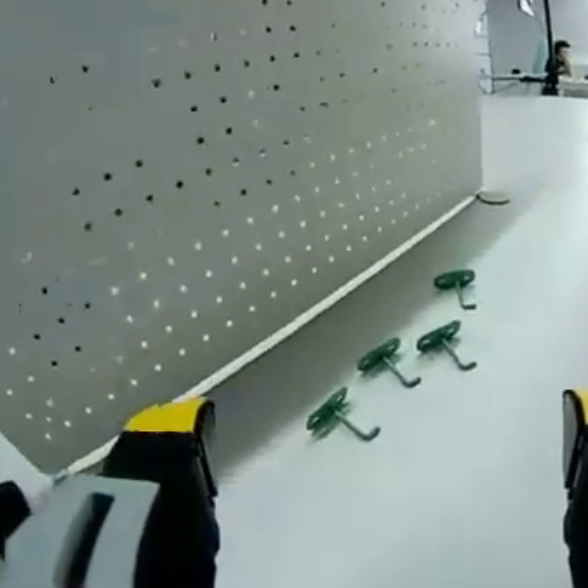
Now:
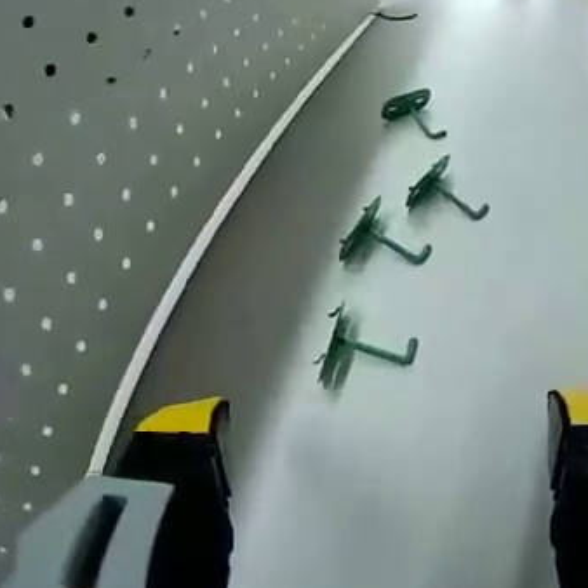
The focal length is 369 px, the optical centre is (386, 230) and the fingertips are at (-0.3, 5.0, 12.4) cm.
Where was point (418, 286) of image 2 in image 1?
[401, 401]
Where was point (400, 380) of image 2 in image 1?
[359, 449]
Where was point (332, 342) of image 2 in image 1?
[324, 406]
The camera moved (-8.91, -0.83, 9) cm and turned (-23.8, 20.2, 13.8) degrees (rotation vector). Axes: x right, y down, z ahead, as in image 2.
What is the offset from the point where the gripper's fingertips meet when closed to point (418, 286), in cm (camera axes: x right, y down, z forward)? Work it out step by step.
Same point in image 1: (401, 401)
Lens distortion: significant, but it mostly cancels in the depth
Corrected for the turn = (401, 401) rotated by (23.8, -20.2, -13.8) degrees = (292, 247)
Disparity in x = 292 − 418 = -126 px
Pixels from centre = 292 − 386 = -94 px
Depth = (focal length × move right − pixels from centre × move ahead) / disparity = (369 × (-8.91) − (-94) × 9) / (-126) = (-3287.79 − (-846)) / (-126) = -2441.79 / (-126) = 19.4 cm
Right of the camera = (x − centre x) × depth / focal length = (418 − 386) × 19.4 / 369 = 1.7 cm
Down from the camera = (y − centre y) × depth / focal length = (286 − 230) × 19.4 / 369 = 2.9 cm
From the fingertips = (right, down, depth) − fingertips = (1.7, 2.9, 19.4) − (-0.3, 5.0, 12.4) = (2.0, -2.1, 7.0) cm
Between the fingers? no
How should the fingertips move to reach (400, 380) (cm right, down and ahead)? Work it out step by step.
Same point in image 1: (359, 449)
Lens distortion: significant, but it mostly cancels in the depth
Corrected for the turn = (359, 449) rotated by (23.8, -20.2, -13.8) degrees = (266, 297)
Disparity in x = 266 − 400 = -134 px
Pixels from centre = 266 − 386 = -120 px
Depth = (focal length × move right − pixels from centre × move ahead) / disparity = (369 × (-8.91) − (-120) × 9) / (-134) = (-3287.79 − (-1080)) / (-134) = -2207.79 / (-134) = 16.5 cm
Right of the camera ≈ 0.7 cm
Down from the camera ≈ 7.1 cm
From the fingertips = (right, down, depth) − fingertips = (0.7, 7.1, 16.5) − (-0.3, 5.0, 12.4) = (1.0, 2.1, 4.1) cm
Between the fingers? no
